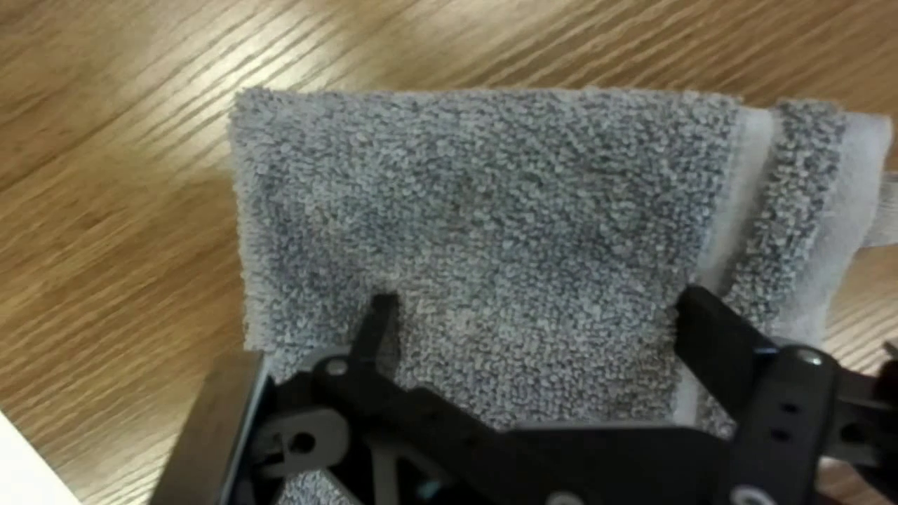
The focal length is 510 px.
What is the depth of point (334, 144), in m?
0.153
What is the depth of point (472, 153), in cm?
15.1
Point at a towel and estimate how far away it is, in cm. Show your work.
Location: (491, 174)
Edges: (239, 245), (846, 268)
Size in the image = sqrt((846 - 239)**2 + (268 - 245)**2) = 607 px
Physical size ~ 18.5 cm
Depth = focal length * physical size / size in the image = 510 * 18.5 / 607 = 15.5 cm
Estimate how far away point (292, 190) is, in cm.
15.6
